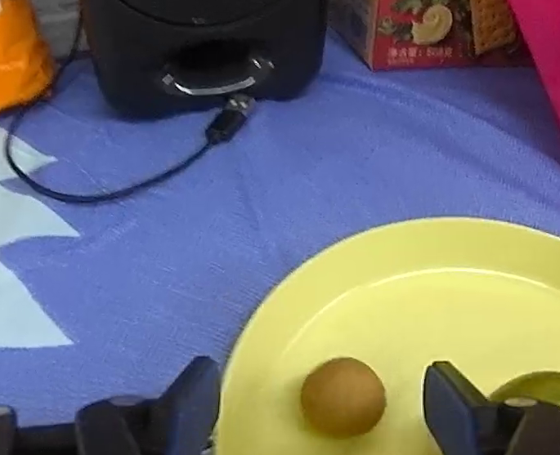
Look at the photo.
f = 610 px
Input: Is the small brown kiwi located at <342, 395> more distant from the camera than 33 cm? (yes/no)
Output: no
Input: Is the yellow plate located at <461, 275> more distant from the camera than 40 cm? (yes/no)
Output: no
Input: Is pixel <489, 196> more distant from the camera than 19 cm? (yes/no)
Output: yes
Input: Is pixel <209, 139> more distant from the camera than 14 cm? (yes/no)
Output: yes
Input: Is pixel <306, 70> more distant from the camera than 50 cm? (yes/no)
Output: no
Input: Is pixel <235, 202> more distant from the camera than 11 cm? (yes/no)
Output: yes
